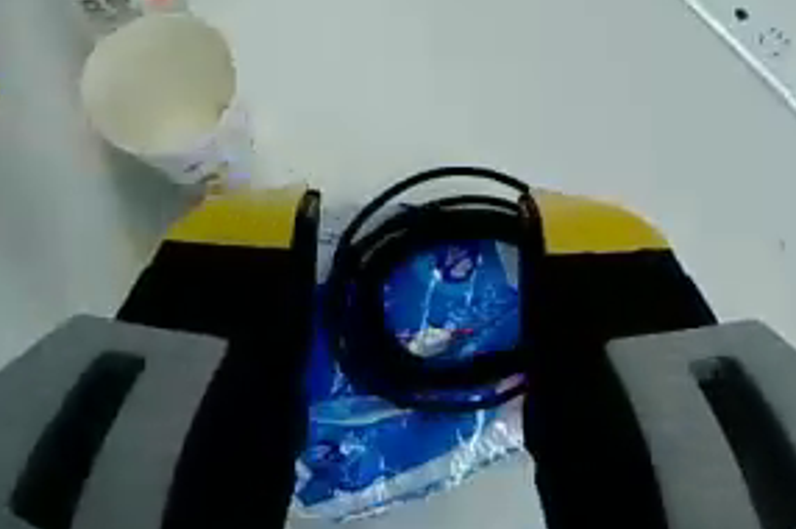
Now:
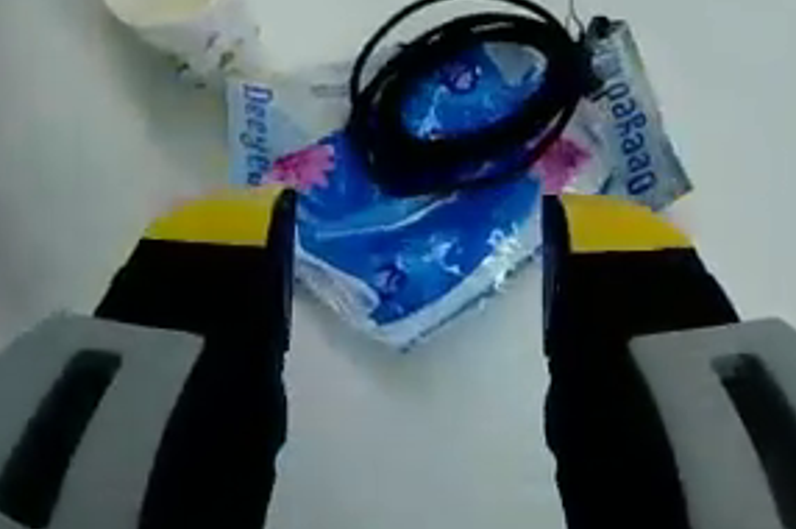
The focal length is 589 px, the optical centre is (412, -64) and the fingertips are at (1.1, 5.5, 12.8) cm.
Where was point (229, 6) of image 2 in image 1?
[219, 141]
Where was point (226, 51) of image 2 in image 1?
[210, 173]
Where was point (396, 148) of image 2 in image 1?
[367, 343]
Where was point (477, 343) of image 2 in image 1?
out of view
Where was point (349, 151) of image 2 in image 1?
[322, 325]
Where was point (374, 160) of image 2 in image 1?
[344, 347]
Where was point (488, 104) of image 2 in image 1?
[479, 304]
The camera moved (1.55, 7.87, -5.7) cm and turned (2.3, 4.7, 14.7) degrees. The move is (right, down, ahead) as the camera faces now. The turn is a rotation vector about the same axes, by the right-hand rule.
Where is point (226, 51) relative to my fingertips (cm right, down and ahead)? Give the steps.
Same point in image 1: (210, 173)
Lens distortion: too large to triangulate
Estimated depth: about 28.5 cm
Right of the camera: about -9.5 cm
Down from the camera: about 5.8 cm
From the fingertips = (right, down, depth) - fingertips = (-9.5, 5.8, 28.5) - (1.1, 5.5, 12.8) = (-10.6, 0.3, 15.7) cm
Between the fingers? no
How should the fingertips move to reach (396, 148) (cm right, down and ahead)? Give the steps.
Same point in image 1: (367, 343)
Lens distortion: too large to triangulate
Estimated depth: about 23.9 cm
Right of the camera: about -0.7 cm
Down from the camera: about 9.0 cm
From the fingertips = (right, down, depth) - fingertips = (-0.7, 9.0, 23.9) - (1.1, 5.5, 12.8) = (-1.8, 3.5, 11.1) cm
Between the fingers? no
